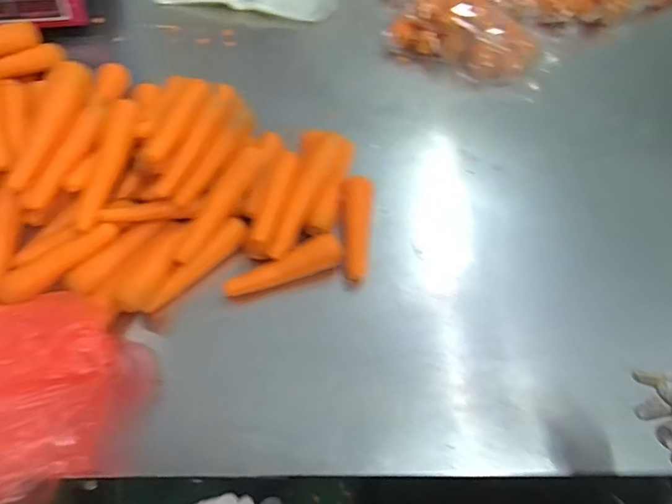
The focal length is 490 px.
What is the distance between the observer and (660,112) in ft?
2.560

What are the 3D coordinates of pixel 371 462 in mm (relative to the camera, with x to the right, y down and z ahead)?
(40, 239, 558)

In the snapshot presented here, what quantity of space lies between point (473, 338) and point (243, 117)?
1.344 feet

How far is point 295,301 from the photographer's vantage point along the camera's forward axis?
642mm

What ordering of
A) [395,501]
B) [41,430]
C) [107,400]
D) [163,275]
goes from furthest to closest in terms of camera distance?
1. [395,501]
2. [163,275]
3. [107,400]
4. [41,430]

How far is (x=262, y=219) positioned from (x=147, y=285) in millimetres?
164

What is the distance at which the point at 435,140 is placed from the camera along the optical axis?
2.681 ft

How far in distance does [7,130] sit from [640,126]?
3.093 ft

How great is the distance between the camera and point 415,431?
1.908 ft

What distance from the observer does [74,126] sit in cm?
65.3

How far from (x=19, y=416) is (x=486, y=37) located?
850 mm

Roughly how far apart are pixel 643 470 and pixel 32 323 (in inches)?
26.93

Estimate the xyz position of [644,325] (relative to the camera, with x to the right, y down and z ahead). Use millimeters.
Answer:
(521, 125, 833)

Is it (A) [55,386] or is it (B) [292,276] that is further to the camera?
(B) [292,276]

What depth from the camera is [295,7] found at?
908 mm

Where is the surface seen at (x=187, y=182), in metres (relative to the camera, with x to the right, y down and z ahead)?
(-0.189, -0.089, 0.628)

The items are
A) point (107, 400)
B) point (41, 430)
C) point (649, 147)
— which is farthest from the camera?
point (649, 147)

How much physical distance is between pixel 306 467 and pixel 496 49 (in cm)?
72.0

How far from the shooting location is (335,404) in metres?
0.598

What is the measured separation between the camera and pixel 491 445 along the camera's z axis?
56.8 centimetres

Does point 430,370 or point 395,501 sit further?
point 395,501

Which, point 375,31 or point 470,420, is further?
point 375,31

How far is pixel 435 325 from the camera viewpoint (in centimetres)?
63.8
